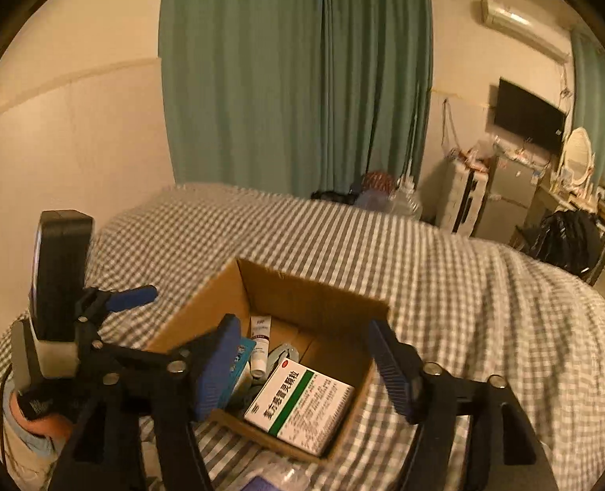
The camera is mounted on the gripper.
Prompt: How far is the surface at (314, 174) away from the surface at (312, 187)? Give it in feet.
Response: About 0.4 ft

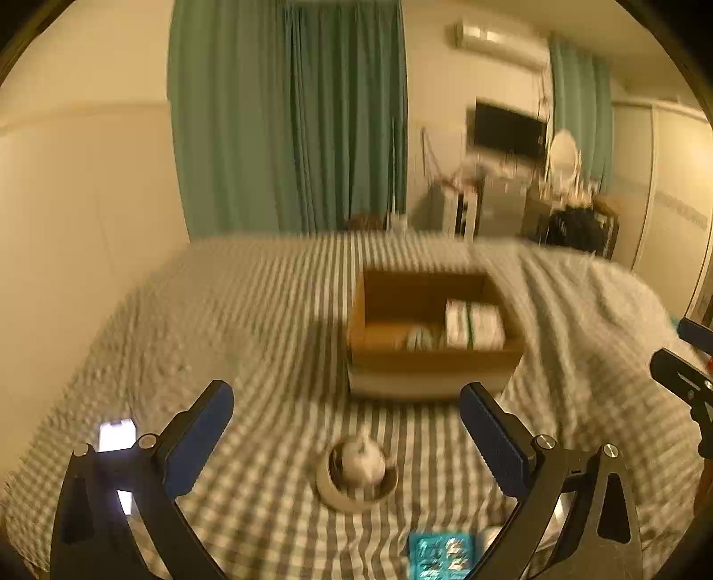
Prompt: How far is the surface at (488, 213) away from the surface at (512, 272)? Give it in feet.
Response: About 4.9 ft

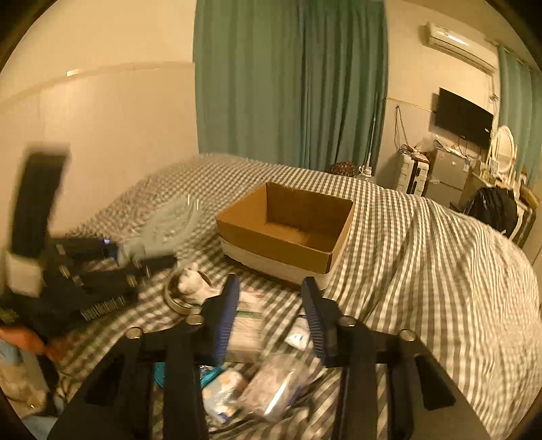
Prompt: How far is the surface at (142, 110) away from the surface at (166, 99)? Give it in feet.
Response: About 0.4 ft

